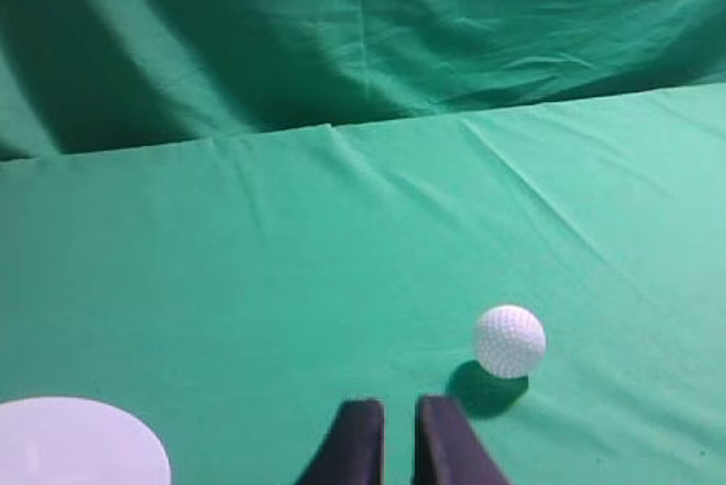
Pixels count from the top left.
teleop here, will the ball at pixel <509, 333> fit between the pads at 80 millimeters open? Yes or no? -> yes
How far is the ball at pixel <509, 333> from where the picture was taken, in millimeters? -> Maybe 423 millimeters.
